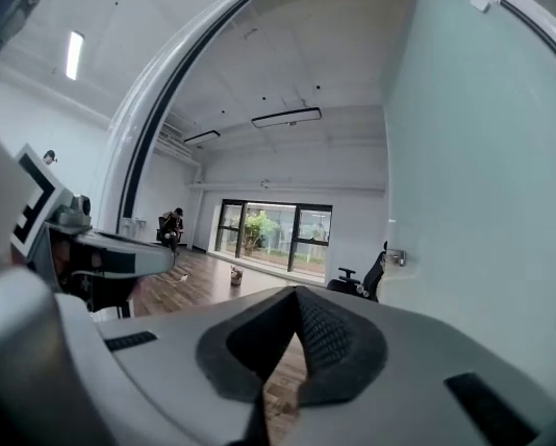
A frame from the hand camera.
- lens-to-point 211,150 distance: 15.9 ft
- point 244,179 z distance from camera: 14.2 ft
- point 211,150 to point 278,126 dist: 9.3 ft
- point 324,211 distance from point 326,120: 6.5 ft
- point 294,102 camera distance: 7.9 ft
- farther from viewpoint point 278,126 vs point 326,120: point 278,126
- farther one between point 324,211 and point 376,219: point 324,211
